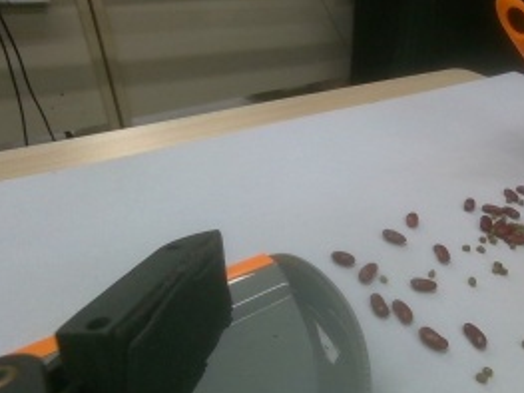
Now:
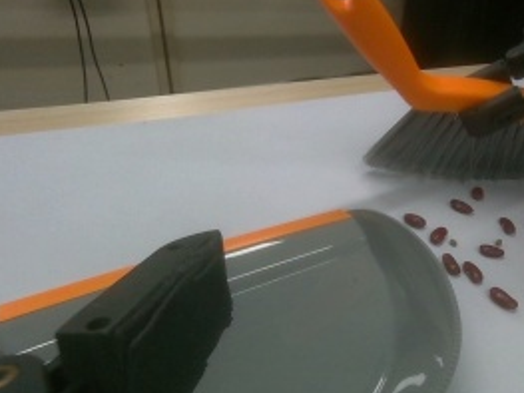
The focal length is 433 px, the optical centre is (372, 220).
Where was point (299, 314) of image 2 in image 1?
[210, 383]
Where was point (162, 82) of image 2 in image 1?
[109, 109]
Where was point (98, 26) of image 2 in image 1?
[32, 56]
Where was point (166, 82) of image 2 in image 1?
[113, 109]
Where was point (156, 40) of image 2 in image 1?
[98, 66]
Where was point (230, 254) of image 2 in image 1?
hidden
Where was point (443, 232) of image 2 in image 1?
[372, 268]
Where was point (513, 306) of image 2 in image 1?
[443, 346]
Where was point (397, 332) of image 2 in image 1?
[317, 391]
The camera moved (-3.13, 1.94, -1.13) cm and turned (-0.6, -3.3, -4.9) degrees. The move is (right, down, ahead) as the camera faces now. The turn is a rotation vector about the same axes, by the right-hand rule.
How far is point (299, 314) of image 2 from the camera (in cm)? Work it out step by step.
Same point in image 1: (210, 383)
Lens distortion: small
With the camera's turn undone = (210, 383) rotated by (0.6, 3.3, 4.9) degrees = (226, 362)
Disparity in x = 226 - 299 = -73 px
Pixels from centre = 226 - 372 = -146 px
Depth = (focal length * move right - pixels from centre * move ahead) / disparity = (433 * (-3.13) - (-146) * (-1.13)) / (-73) = (-1355.29 - 164.98) / (-73) = -1520.27 / (-73) = 20.8 cm
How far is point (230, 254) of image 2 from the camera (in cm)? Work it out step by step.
Same point in image 1: hidden, so can't triangulate
Estimated depth: about 22.6 cm
